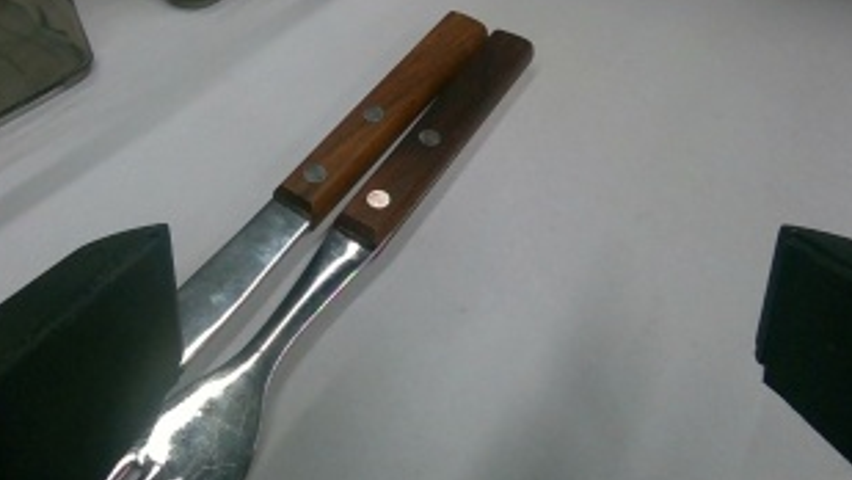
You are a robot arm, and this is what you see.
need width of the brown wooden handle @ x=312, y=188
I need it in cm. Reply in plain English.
The true width of the brown wooden handle @ x=312, y=188 is 1.4 centimeters.
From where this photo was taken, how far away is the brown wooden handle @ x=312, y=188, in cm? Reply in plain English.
The z-distance from the camera to the brown wooden handle @ x=312, y=188 is 14.9 centimeters.
